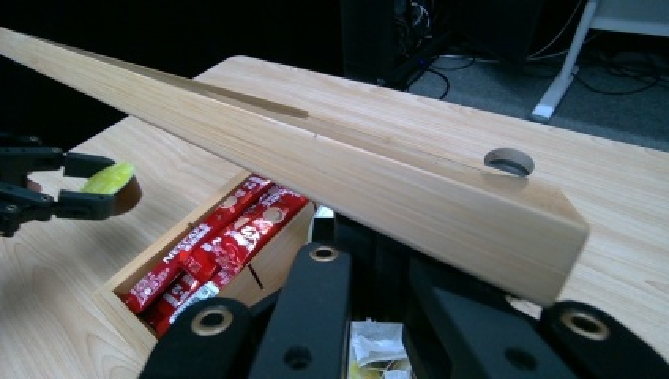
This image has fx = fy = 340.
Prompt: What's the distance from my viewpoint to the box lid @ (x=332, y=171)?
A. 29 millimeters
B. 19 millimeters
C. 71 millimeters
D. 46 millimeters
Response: C

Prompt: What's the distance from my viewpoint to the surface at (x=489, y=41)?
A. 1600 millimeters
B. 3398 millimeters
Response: A

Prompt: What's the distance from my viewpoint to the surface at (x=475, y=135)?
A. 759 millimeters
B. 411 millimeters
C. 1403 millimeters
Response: B

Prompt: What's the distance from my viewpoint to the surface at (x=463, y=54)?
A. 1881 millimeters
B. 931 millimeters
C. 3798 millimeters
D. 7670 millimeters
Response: A

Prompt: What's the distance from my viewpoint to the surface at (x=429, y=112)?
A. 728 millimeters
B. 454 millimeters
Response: B

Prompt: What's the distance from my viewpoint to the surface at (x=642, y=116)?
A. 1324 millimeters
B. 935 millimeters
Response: A

